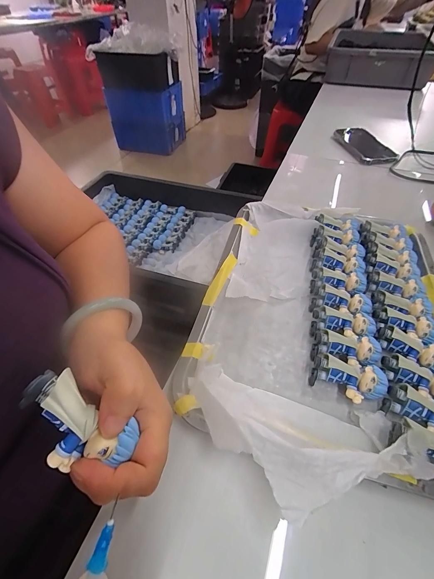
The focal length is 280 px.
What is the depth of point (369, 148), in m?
0.620
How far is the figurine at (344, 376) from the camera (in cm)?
24.8
